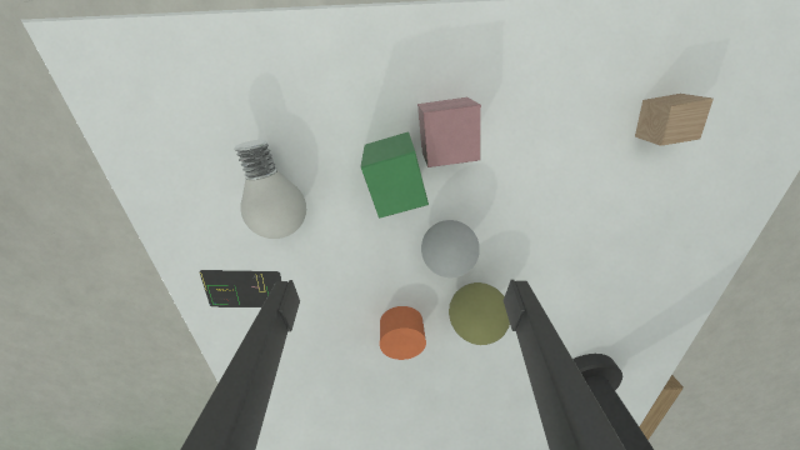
> Which way must you shift to be aligned with the bulb at (268, 194): left or right?
A) right
B) left
B
> Figure out whether the cube at (673, 119) lies left or right of the hand.
A) right
B) left
A
> Which side would I find the card at (238, 288) on relative to my fingers, left or right?
A) right
B) left
B
